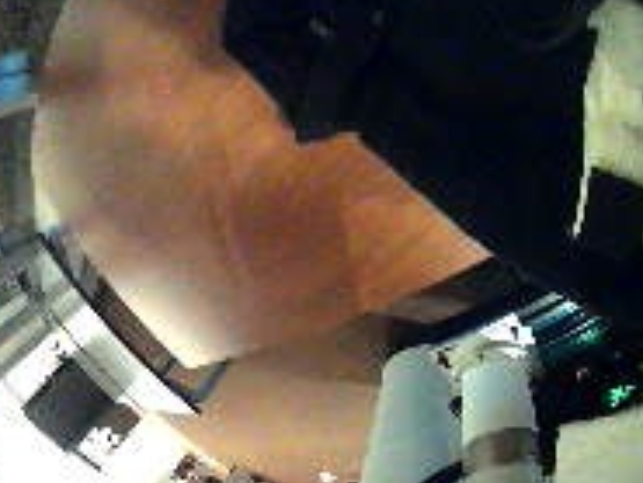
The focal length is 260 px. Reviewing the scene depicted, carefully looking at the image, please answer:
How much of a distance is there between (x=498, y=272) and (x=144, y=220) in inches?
39.81

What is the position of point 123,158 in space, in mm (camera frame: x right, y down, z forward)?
(-255, -113, 273)

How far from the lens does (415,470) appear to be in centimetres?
64.7

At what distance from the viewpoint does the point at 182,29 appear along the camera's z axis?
18.4cm

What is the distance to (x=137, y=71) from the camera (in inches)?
8.37

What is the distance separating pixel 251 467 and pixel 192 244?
5654 millimetres

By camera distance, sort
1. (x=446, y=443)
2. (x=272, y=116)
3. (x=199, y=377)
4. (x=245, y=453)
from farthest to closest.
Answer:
(x=245, y=453), (x=199, y=377), (x=446, y=443), (x=272, y=116)

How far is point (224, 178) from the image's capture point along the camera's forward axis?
0.823 feet

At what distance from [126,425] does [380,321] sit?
6600 mm

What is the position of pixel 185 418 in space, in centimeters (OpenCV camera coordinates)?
(-215.8, 293.7, 335.6)

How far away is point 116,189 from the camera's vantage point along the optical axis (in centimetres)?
30.2

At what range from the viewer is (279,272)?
28.8 centimetres

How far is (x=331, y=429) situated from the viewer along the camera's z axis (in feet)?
6.615

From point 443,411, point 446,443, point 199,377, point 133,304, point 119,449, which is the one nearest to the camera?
point 133,304

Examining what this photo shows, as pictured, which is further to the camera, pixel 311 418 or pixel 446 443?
pixel 311 418

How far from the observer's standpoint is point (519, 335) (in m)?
0.286

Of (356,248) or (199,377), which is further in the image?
(199,377)

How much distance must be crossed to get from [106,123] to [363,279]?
37.8 centimetres

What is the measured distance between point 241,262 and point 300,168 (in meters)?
0.137

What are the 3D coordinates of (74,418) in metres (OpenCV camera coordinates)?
(-4.284, 3.183, 2.687)

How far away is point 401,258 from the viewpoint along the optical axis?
240 mm

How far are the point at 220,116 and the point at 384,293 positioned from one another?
23.8 centimetres

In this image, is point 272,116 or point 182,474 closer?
point 272,116
